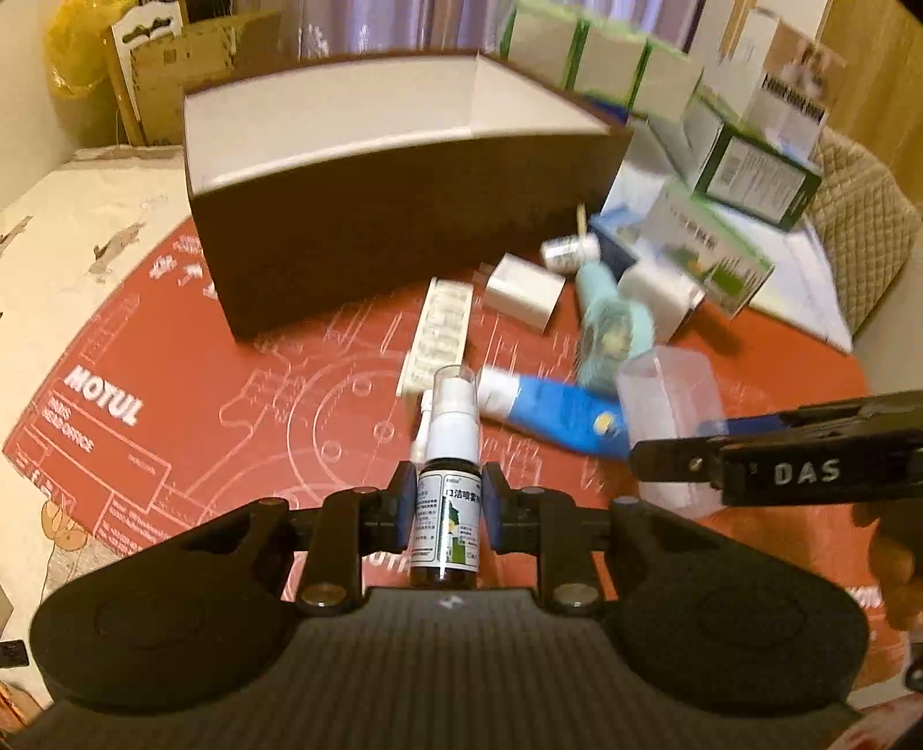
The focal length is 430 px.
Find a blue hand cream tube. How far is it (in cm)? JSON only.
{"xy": [571, 417], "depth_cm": 25.5}
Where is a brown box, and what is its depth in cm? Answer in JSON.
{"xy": [341, 180], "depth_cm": 22.1}
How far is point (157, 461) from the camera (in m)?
0.212
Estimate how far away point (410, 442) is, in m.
0.248
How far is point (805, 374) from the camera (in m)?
0.336
